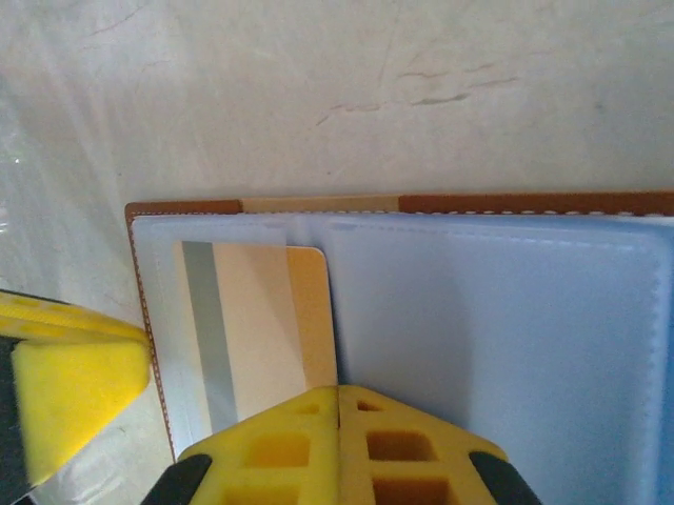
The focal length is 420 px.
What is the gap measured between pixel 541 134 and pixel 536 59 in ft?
0.036

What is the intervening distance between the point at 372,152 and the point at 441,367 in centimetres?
4.3

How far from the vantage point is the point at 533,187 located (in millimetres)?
65

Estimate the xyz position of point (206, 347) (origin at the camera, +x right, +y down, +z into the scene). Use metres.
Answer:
(-0.036, 0.027, 0.120)

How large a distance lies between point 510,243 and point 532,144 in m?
0.016

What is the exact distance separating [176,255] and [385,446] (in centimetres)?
7.9

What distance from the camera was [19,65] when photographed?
0.560 feet

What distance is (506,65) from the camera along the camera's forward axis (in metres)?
0.064

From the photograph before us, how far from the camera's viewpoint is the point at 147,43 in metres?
0.116

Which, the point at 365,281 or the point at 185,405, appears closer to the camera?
the point at 365,281

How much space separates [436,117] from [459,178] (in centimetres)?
1.1

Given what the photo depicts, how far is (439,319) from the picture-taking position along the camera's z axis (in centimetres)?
7.4

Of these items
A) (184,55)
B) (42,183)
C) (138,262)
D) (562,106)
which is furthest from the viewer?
(42,183)

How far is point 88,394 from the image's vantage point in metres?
0.108

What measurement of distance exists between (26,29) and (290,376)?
169mm

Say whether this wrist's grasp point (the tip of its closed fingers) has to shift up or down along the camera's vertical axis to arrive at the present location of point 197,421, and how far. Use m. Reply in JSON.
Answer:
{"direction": "down", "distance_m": 0.019}

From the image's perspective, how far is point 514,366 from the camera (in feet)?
0.222

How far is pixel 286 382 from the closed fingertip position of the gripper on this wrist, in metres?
0.016

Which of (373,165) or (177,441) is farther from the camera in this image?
(177,441)

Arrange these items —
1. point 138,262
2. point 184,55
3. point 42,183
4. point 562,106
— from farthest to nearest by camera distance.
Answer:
point 42,183
point 138,262
point 184,55
point 562,106

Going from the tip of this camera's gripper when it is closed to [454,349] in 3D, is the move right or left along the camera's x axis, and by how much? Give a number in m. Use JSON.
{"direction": "right", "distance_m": 0.020}

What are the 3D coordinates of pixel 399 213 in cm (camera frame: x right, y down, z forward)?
(1.3, -0.8, 8.0)

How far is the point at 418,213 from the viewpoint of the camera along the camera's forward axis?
0.078 metres

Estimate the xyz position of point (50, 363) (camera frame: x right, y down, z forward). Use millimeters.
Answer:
(-69, 27, 100)

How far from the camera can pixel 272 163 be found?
98mm

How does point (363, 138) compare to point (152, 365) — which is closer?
point (363, 138)

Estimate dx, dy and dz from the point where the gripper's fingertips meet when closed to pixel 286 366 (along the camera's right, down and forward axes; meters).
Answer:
(-0.012, -0.008, 0.007)
